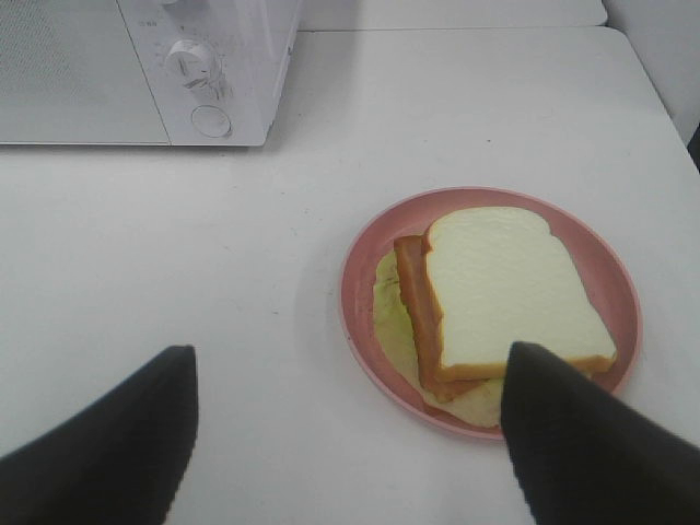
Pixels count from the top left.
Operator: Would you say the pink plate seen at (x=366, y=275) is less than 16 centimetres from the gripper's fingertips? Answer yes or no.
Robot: No
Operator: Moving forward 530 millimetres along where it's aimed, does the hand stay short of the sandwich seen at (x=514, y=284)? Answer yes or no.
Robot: No
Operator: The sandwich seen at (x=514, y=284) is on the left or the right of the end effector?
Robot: Right, as far as I can tell.
